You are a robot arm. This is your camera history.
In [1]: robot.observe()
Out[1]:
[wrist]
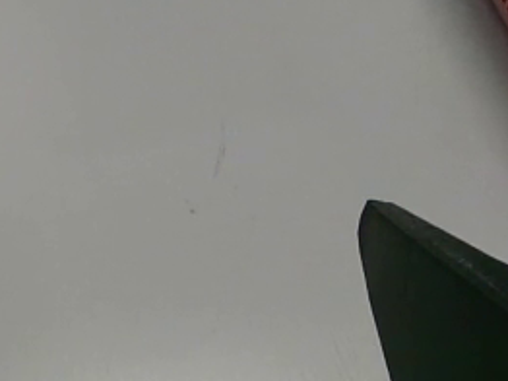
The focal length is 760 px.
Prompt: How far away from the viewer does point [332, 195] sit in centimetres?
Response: 51.3 centimetres

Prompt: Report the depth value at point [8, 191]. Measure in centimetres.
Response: 42.2 centimetres

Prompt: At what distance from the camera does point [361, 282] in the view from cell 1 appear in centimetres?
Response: 49.3 centimetres

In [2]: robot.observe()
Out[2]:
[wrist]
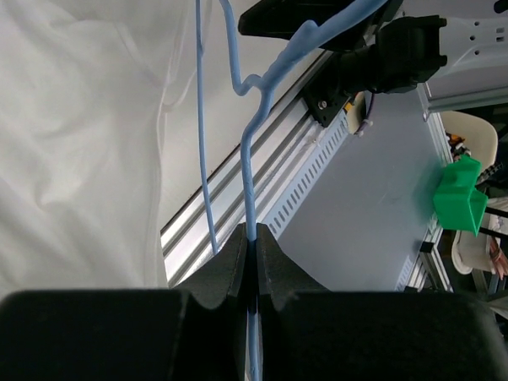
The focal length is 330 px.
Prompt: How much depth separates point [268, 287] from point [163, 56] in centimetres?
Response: 25.0 centimetres

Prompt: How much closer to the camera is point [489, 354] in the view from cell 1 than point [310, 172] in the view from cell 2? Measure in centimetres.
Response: 38.5 centimetres

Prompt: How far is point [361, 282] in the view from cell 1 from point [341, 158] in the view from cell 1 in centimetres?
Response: 8.7 centimetres

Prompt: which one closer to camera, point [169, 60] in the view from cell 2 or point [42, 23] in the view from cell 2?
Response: point [42, 23] in the view from cell 2

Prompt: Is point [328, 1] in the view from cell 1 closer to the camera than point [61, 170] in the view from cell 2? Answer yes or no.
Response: no

